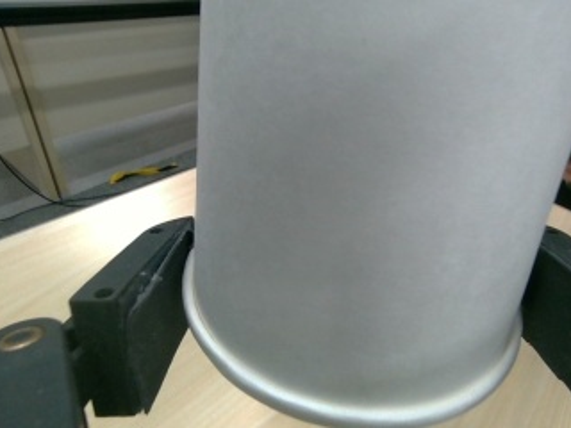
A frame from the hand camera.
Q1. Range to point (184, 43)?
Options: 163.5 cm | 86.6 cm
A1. 163.5 cm

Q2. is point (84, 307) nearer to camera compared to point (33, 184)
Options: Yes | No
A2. Yes

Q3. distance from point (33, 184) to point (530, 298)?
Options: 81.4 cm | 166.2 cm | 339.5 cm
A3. 166.2 cm

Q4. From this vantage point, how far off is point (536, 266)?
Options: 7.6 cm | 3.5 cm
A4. 7.6 cm

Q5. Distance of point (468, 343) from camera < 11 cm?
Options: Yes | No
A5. Yes

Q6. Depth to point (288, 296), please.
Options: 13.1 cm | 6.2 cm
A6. 6.2 cm

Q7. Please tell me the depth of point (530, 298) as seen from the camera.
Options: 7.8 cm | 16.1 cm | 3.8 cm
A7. 7.8 cm

